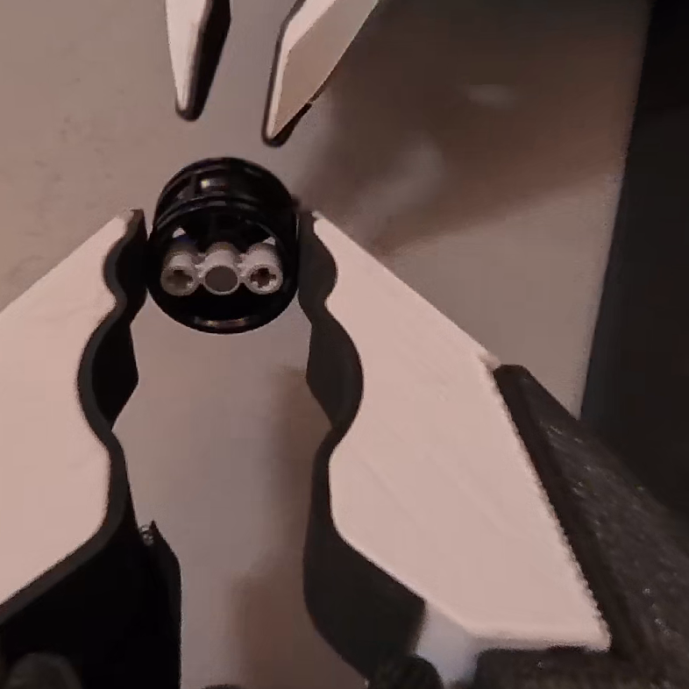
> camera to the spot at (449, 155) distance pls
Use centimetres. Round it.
25
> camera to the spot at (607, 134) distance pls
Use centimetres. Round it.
26
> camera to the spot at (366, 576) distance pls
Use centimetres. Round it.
7
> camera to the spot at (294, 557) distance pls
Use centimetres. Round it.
18
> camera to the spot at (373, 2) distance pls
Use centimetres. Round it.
17
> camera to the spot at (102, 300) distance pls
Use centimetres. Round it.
10
